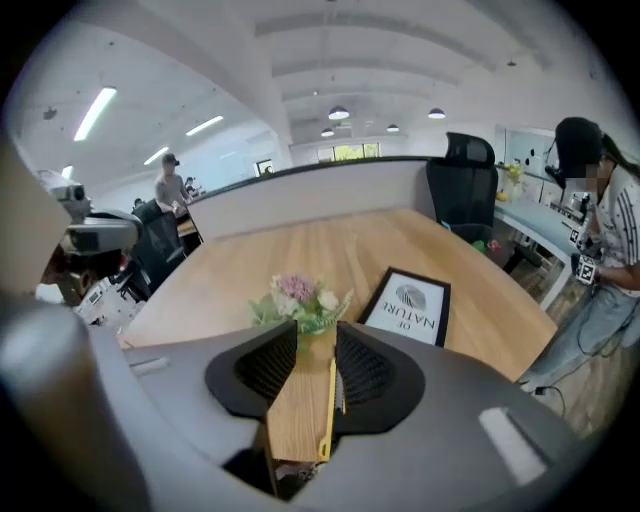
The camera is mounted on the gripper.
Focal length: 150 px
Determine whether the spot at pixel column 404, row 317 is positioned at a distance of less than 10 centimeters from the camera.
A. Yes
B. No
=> B
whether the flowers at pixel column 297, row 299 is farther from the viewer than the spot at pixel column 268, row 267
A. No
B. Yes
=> A
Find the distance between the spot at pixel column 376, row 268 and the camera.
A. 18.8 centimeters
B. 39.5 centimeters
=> B
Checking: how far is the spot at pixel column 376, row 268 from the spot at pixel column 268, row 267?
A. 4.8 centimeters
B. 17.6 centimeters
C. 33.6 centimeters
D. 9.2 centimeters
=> C
